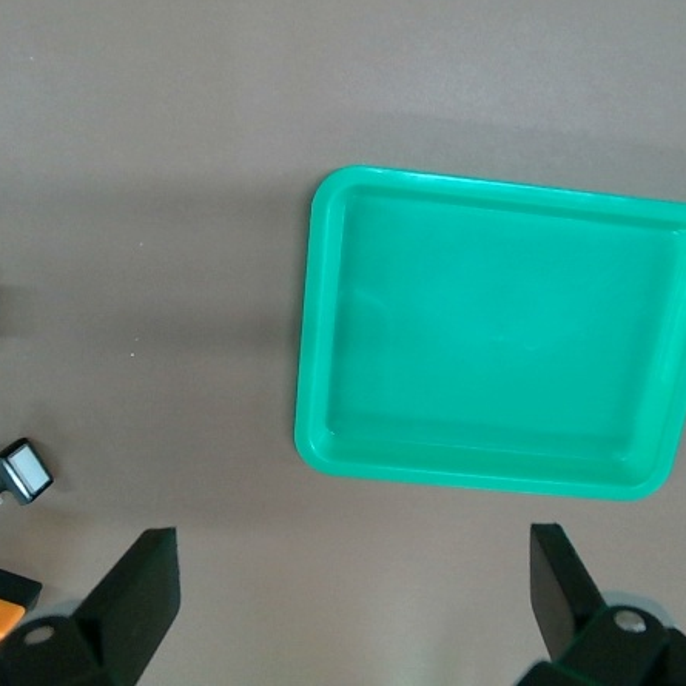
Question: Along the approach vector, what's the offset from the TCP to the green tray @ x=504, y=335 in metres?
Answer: 0.354 m.

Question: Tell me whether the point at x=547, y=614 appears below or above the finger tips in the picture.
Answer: Below.

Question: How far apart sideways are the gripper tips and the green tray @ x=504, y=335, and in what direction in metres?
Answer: 0.110 m right.

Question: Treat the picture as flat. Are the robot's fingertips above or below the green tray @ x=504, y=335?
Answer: Below.

